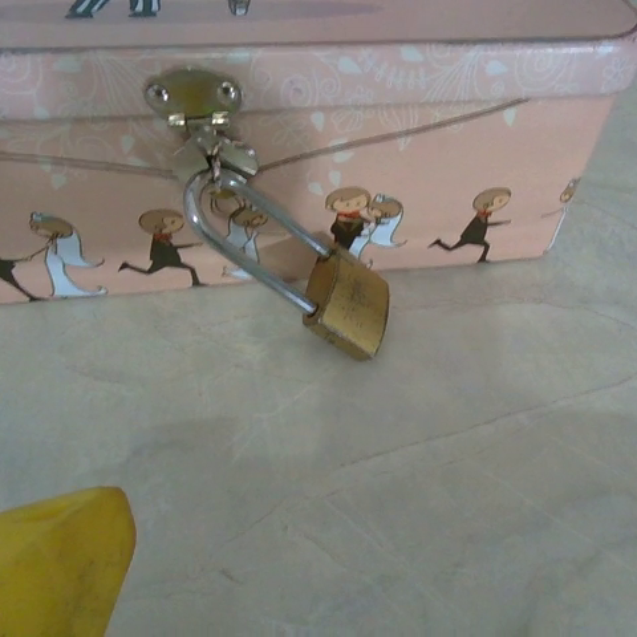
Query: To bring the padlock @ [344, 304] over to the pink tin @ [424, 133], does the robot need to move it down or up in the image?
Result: up
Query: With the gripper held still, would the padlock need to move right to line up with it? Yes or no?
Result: yes
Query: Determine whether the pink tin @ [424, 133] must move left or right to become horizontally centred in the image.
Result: left
